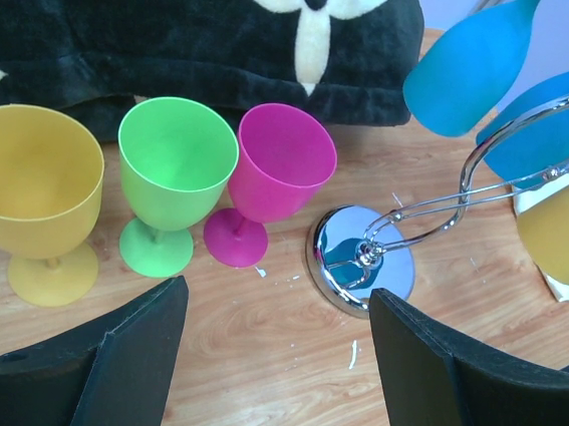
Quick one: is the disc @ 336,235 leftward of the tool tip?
no
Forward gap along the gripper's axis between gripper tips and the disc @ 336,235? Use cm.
23.5
